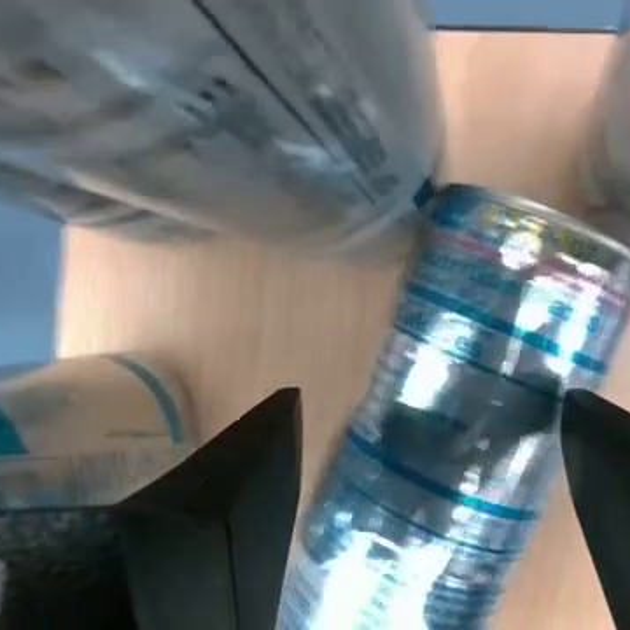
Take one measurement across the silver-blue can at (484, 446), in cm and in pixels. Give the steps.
Real size: about 4.0 cm
Opposite edges: (364, 398), (554, 474)
Size in the image = sqrt((554 - 364)^2 + (474 - 398)^2) = 205 px
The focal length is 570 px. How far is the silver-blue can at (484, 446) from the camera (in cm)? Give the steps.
Distance = focal length * real size / size in the image = 570 * 4.0 / 205 = 11.1 cm
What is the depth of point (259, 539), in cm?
7.5
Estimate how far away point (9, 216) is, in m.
0.212
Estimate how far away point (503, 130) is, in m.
0.140
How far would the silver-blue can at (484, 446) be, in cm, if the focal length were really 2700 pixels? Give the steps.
Distance = focal length * real size / size in the image = 2700 * 4.0 / 205 = 52.7 cm
